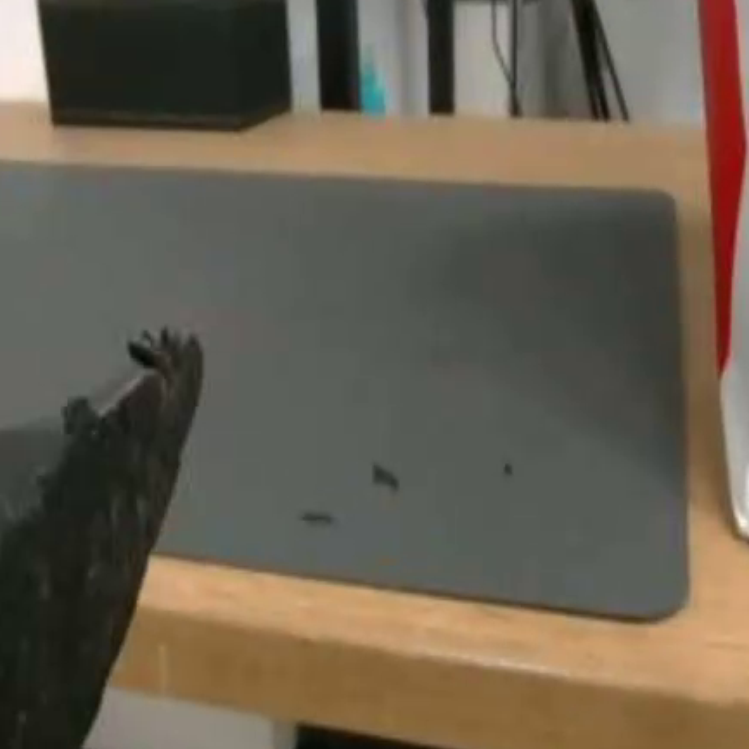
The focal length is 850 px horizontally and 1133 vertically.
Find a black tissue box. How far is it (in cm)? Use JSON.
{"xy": [139, 56], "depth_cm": 78.3}
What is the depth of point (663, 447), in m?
0.318
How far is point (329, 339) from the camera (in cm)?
40.1
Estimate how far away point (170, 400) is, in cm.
11.7
